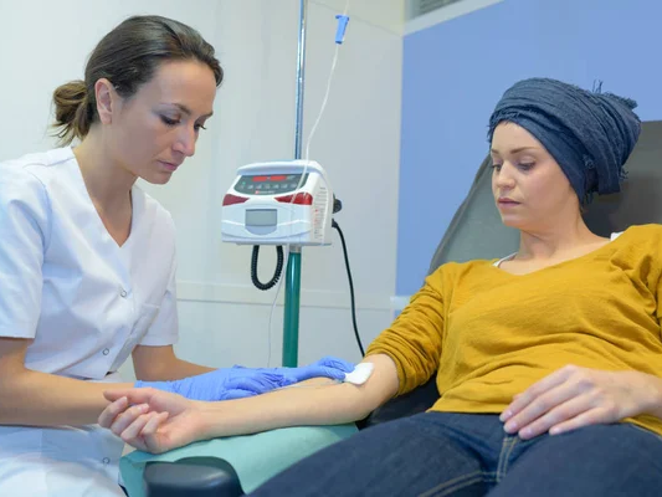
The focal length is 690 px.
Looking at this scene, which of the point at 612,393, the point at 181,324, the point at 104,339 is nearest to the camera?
the point at 612,393

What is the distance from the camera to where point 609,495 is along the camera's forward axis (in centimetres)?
68

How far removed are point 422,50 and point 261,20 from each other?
2.16 ft

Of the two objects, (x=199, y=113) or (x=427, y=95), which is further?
(x=427, y=95)

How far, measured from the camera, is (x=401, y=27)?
271 cm

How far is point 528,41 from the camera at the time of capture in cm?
223

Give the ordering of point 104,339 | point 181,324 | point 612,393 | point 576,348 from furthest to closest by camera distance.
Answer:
point 181,324
point 104,339
point 576,348
point 612,393

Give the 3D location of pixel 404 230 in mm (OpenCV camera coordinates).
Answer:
(285, -70, 2670)

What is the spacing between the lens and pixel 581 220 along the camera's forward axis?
4.19 ft

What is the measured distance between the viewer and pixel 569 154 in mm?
1207

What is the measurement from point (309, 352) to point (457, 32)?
49.3 inches

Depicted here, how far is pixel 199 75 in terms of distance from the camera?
50.2 inches

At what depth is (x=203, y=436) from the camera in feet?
2.96

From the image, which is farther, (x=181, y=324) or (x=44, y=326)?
(x=181, y=324)

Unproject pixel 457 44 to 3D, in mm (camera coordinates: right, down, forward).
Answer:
(453, -730, 2456)

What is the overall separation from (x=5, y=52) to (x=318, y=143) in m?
1.05

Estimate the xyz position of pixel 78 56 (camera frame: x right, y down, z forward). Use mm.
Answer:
(-700, -533, 1916)

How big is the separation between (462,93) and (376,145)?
0.39m

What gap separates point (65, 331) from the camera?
1184 millimetres

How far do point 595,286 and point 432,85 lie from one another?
5.35ft

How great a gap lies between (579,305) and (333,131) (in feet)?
5.17

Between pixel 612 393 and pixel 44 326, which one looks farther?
pixel 44 326

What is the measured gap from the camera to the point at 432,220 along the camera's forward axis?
2.54 meters
